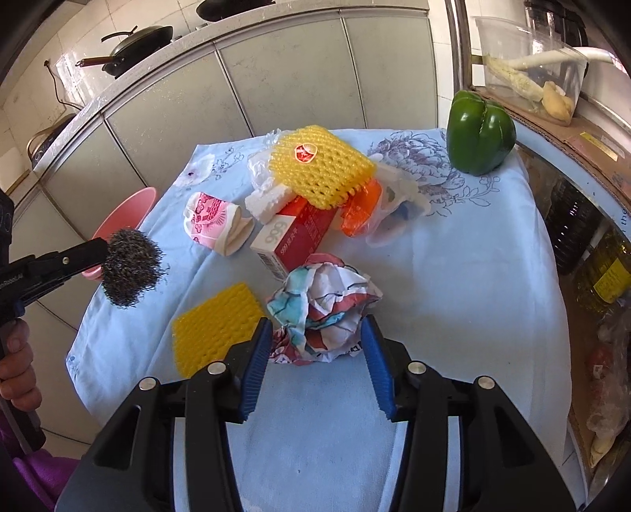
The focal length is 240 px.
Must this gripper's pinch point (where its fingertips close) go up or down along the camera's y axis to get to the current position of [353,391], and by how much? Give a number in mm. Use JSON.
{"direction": "down", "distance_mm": 41}

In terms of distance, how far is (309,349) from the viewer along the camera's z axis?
11.8cm

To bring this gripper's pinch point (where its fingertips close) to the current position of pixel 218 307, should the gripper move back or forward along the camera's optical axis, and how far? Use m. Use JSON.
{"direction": "forward", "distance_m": 0.042}

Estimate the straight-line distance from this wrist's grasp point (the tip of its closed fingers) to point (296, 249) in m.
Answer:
0.067

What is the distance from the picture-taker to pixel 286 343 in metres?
0.124

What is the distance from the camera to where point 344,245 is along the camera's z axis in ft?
0.648

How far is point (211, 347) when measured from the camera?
0.148m

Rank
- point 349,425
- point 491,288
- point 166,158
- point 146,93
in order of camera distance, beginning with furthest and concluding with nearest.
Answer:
point 166,158 → point 146,93 → point 491,288 → point 349,425

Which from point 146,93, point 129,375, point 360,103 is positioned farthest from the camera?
point 360,103

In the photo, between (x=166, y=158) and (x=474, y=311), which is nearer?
(x=474, y=311)

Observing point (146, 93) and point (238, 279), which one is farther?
point (146, 93)

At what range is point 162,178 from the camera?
0.650 metres

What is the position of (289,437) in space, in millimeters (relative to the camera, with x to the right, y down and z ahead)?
(-16, 106, 116)

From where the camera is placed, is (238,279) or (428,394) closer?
(428,394)

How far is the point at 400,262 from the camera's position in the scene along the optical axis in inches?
6.85

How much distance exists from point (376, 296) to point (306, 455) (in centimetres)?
10.3

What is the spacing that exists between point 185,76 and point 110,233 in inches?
18.62

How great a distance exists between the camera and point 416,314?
0.482 ft

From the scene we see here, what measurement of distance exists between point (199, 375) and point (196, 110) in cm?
74.7

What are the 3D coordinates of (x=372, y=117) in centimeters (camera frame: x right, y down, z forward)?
(20.6, -52.4, 76.8)

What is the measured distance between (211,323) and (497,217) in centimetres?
25.5

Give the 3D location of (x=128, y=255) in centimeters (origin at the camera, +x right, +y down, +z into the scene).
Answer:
(-13.5, -0.3, 13.7)

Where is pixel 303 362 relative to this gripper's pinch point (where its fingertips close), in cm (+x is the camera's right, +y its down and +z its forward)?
(-0.9, 2.7, 1.2)

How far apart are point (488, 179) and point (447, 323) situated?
6.94 inches

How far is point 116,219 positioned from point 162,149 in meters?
0.312

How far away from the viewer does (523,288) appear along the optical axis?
0.129 metres

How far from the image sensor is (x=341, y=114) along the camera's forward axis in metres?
0.726
